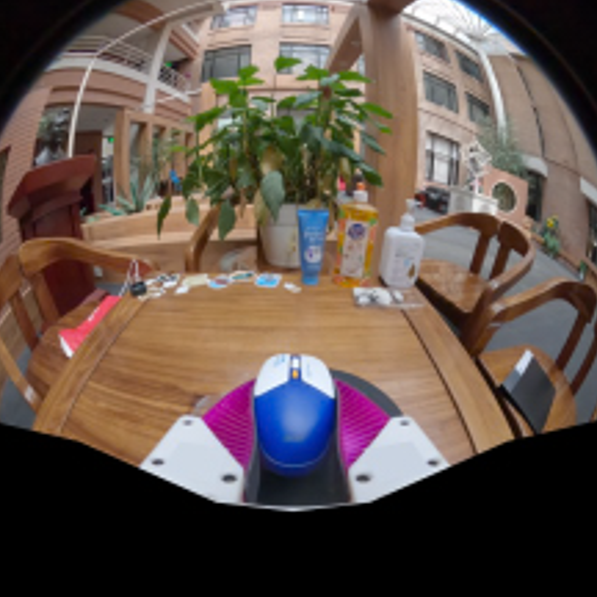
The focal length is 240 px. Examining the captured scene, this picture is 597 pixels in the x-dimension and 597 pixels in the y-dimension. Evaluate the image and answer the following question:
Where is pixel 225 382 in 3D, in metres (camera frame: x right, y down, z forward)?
(-0.093, 0.108, 0.287)

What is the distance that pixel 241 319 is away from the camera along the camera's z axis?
1.338 ft

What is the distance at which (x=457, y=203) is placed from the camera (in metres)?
4.476

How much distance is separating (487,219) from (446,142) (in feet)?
23.031

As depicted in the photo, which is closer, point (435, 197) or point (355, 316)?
point (355, 316)

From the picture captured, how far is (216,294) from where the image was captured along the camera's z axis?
474mm

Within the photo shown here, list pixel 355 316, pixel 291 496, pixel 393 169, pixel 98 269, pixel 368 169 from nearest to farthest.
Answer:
1. pixel 291 496
2. pixel 355 316
3. pixel 368 169
4. pixel 393 169
5. pixel 98 269

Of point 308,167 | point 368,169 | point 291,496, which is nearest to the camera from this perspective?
point 291,496

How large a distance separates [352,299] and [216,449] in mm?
427

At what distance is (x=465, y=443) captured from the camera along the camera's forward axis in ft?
0.631

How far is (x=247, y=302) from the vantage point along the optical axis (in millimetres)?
453

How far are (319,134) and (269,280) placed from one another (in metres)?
0.514

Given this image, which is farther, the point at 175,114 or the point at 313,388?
the point at 175,114

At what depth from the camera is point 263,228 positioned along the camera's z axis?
3.061ft

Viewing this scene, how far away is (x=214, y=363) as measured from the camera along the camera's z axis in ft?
1.029

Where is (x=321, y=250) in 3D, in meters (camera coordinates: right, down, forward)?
(0.050, -0.102, 0.502)

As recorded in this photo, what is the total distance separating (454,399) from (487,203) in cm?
594.3

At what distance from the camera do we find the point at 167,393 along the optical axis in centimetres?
25.7

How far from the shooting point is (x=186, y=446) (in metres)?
0.076

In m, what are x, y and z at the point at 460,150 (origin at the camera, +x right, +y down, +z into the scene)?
(5.223, -4.661, 5.221)

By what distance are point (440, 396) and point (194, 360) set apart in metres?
0.346

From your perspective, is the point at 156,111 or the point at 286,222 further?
the point at 156,111

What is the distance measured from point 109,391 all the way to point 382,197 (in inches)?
65.17
